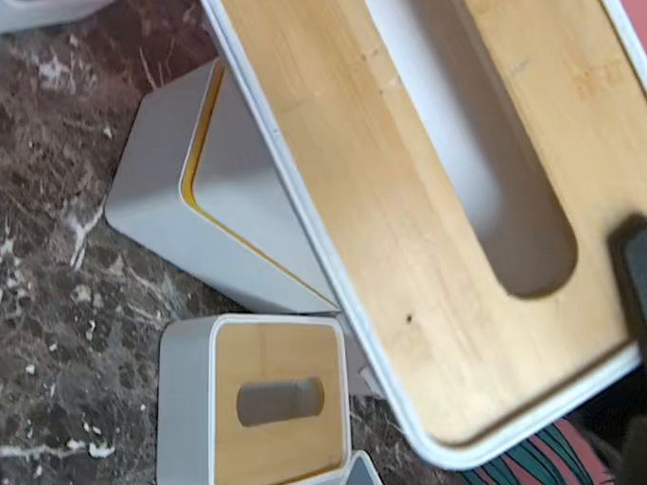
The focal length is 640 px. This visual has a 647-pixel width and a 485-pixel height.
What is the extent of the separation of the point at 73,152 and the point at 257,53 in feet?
1.112

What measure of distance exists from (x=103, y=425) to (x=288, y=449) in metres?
0.151

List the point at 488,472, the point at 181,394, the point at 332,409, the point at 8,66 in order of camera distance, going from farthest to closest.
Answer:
the point at 488,472
the point at 332,409
the point at 181,394
the point at 8,66

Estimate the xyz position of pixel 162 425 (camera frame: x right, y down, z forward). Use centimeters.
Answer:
(-12.5, 12.5, 52.1)

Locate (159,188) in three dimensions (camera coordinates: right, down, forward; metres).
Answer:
(-0.120, -0.039, 0.460)

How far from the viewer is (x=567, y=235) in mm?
222

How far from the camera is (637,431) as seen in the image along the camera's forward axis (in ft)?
0.337

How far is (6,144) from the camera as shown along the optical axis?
440mm

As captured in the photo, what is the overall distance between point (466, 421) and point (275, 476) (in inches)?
13.90

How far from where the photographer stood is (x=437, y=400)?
217 millimetres

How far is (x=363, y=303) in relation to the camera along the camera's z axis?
0.209 m

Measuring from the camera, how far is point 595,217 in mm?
214

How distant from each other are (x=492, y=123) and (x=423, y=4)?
0.046 metres

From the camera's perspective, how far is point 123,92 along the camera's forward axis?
528 millimetres

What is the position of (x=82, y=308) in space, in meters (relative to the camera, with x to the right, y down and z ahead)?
(-0.178, 0.042, 0.481)

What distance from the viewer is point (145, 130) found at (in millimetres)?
510

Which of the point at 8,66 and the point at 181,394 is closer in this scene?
the point at 8,66

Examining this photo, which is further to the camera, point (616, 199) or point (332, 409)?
point (332, 409)

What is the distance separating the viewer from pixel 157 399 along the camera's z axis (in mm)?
528

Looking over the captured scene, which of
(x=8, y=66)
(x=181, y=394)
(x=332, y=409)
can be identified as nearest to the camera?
(x=8, y=66)

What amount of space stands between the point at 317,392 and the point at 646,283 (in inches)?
16.47

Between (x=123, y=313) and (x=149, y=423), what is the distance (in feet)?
0.262
